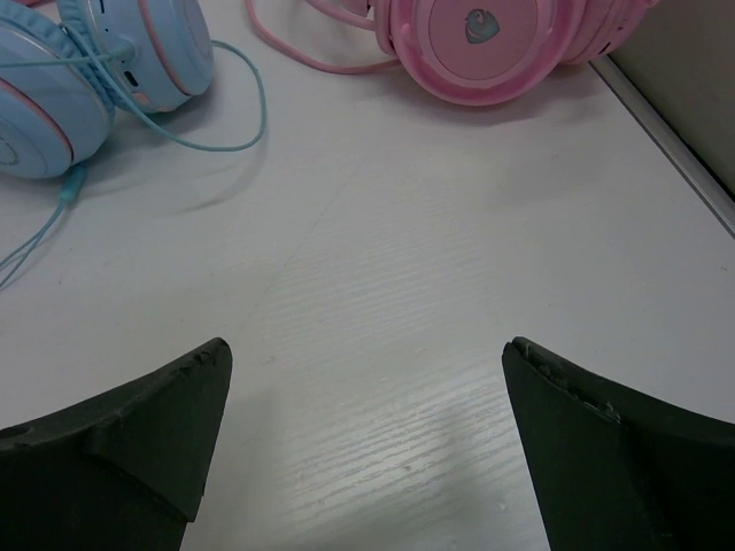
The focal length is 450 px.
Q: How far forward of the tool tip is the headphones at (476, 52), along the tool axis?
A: 16.5 cm
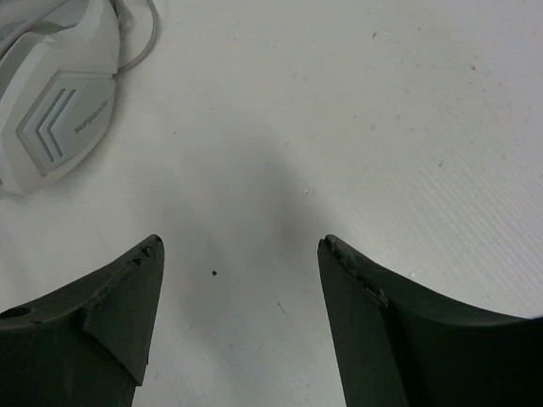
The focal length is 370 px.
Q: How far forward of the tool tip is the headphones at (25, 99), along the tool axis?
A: 9.1 cm
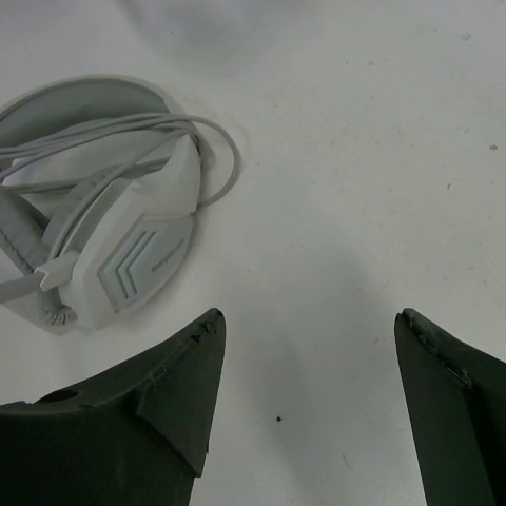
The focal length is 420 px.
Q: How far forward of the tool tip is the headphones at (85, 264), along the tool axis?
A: 7.2 cm
